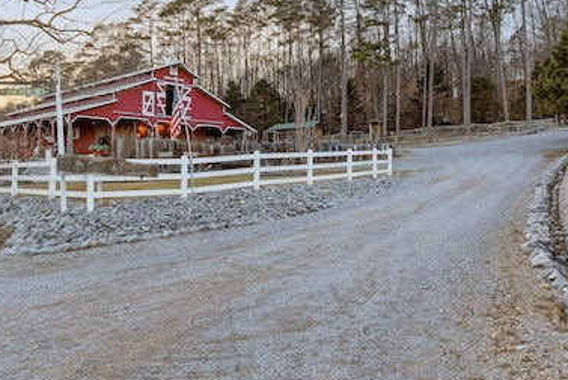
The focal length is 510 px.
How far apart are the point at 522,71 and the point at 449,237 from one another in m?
49.0

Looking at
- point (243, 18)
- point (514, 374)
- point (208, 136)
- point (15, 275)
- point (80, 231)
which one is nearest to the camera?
point (514, 374)

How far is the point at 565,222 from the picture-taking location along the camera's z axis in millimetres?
7529

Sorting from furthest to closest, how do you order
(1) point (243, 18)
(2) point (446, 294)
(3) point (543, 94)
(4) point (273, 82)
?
(4) point (273, 82), (1) point (243, 18), (3) point (543, 94), (2) point (446, 294)

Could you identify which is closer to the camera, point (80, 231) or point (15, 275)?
point (15, 275)

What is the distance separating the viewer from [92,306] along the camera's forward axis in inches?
199

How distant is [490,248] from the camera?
6328mm

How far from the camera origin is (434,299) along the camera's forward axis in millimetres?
4646

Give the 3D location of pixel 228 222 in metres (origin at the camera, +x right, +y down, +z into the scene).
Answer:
(-1.02, 0.58, 9.46)

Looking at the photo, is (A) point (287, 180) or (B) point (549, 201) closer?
(B) point (549, 201)

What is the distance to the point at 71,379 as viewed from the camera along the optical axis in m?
3.43

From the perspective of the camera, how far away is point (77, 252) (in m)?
8.15

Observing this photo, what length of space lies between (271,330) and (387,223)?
14.7 feet

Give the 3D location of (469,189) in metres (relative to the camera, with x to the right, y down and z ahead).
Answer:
(4.20, -0.03, 11.41)

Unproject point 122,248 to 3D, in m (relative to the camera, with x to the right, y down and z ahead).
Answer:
(-2.53, 0.89, 8.14)

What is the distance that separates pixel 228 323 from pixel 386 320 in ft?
4.25

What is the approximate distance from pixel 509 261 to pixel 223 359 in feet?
11.9

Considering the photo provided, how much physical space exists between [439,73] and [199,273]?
39.4 m

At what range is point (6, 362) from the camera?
12.4 feet

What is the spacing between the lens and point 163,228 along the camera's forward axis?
9128 mm

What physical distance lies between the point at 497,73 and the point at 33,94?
34.1 metres

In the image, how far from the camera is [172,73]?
26119 mm

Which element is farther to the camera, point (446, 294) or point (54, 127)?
point (54, 127)
